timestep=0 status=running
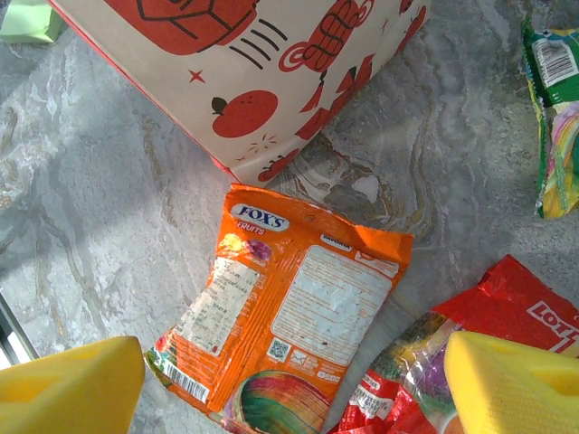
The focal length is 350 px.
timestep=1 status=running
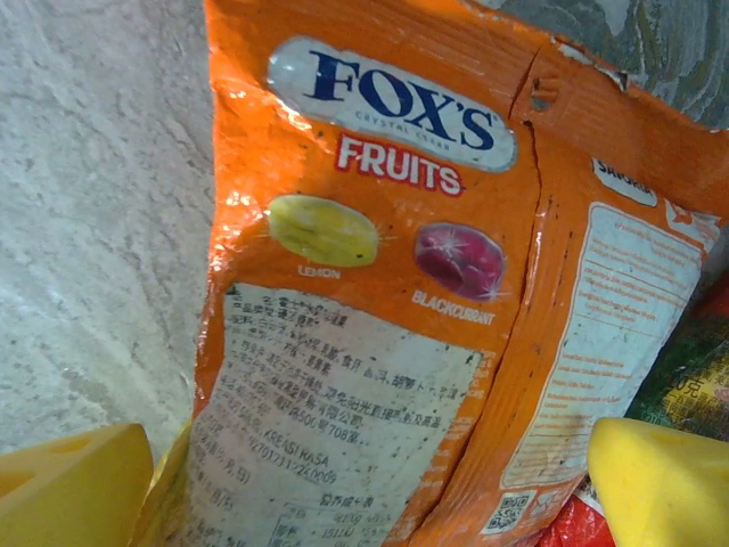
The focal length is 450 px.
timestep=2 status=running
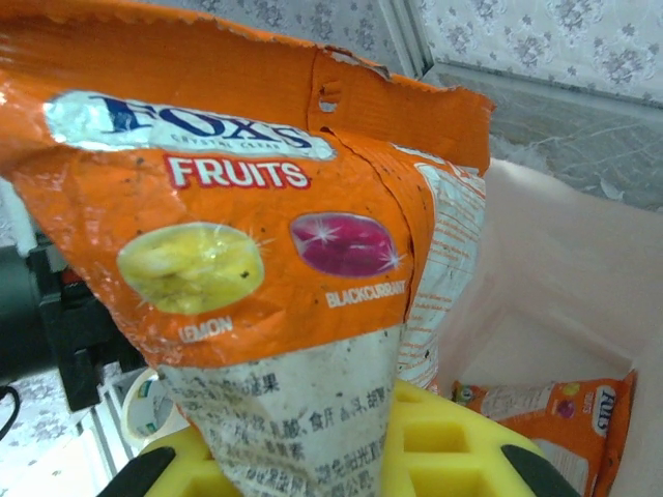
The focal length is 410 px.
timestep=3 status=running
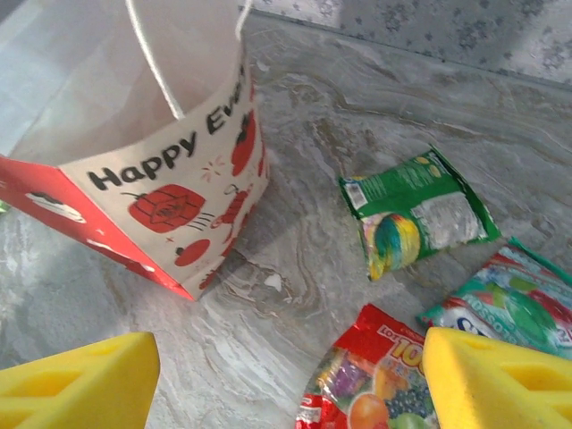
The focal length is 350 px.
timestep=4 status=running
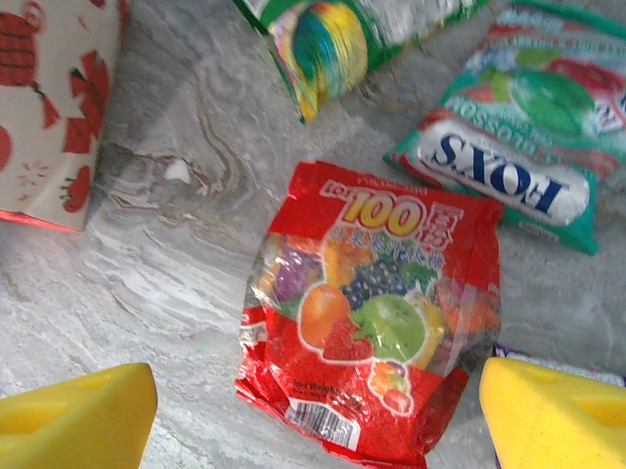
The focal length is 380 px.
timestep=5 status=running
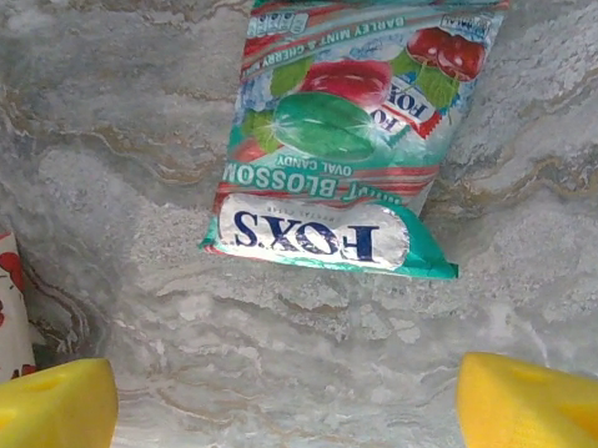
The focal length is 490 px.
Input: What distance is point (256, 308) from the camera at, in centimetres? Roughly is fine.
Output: The depth of point (256, 308) is 29 cm.
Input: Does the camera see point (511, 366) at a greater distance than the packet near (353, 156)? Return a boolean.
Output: false
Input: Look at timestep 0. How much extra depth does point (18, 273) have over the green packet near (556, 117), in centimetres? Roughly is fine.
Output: The depth gap between the green packet near (556, 117) and the farther point (18, 273) is 13 cm.
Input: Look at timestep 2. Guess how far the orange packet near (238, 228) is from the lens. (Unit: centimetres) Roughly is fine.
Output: In camera coordinates, the orange packet near (238, 228) has a depth of 5 cm.
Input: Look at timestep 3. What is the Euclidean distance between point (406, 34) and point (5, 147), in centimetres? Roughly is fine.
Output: The distance of point (406, 34) from point (5, 147) is about 55 cm.
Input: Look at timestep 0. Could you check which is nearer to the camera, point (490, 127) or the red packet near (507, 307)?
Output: When point (490, 127) and the red packet near (507, 307) are compared by distance to the camera, the closer is the red packet near (507, 307).
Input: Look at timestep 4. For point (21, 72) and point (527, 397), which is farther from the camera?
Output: Depth comparison of point (21, 72) and point (527, 397): the farther is point (21, 72).
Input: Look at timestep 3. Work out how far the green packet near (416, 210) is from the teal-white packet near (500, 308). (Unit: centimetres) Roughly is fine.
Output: In the real scene, the green packet near (416, 210) and the teal-white packet near (500, 308) are separated by 13 cm, point to point.
